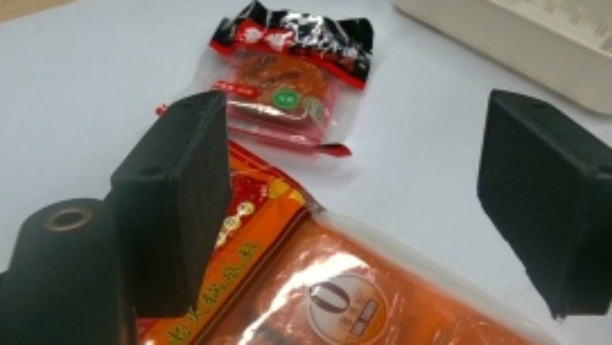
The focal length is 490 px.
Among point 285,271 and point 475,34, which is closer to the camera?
point 285,271

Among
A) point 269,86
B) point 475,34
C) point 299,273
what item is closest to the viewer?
point 299,273

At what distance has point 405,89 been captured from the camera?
357mm

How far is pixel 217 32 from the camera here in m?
0.357

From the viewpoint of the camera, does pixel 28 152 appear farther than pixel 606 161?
Yes

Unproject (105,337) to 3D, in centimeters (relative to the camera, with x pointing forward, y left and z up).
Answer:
(5.5, 2.2, -1.8)

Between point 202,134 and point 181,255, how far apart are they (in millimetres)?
23

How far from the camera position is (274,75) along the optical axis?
0.320 meters

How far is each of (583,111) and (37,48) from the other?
0.402 m

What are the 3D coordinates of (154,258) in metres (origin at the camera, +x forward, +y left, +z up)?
(0.080, 0.024, -0.014)

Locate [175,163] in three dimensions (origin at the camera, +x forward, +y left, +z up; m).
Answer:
(0.079, 0.021, 0.002)

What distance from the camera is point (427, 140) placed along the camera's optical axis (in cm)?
32.1

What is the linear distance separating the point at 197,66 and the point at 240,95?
0.235ft

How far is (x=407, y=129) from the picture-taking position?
12.88 inches

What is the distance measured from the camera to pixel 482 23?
370 mm

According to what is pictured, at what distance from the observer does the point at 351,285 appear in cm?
21.9

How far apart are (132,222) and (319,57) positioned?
295 millimetres

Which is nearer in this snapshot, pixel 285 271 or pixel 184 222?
pixel 184 222

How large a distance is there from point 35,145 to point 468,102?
0.285m

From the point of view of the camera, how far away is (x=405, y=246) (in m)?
0.258

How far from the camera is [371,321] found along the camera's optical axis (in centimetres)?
20.8

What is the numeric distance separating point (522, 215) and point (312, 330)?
0.132 meters

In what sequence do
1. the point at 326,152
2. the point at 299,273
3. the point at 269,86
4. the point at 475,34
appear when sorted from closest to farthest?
the point at 299,273 < the point at 326,152 < the point at 269,86 < the point at 475,34
